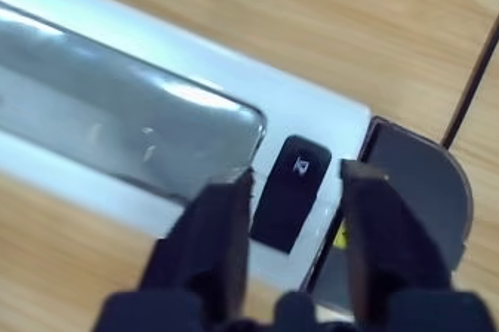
> Does nudging the silver lever on its right side, as the camera sees it, move it closer or farther, relative to the black button @ (293,193)?
Farther
> Scrolling through this picture from its lower end, which of the black button @ (293,193) or the silver lever do you come across first?
The black button
> To make the silver lever bump the black button @ (293,193) by a sideways shove, should the shove go leftward or rightward, as the camera sees it?
Rightward
